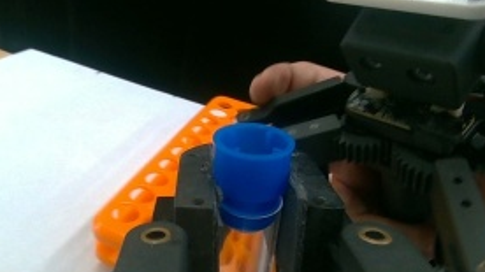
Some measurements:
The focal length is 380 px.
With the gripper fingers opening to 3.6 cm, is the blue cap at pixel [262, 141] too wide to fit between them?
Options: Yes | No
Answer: No
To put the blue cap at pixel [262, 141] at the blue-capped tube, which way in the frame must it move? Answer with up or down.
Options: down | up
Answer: down
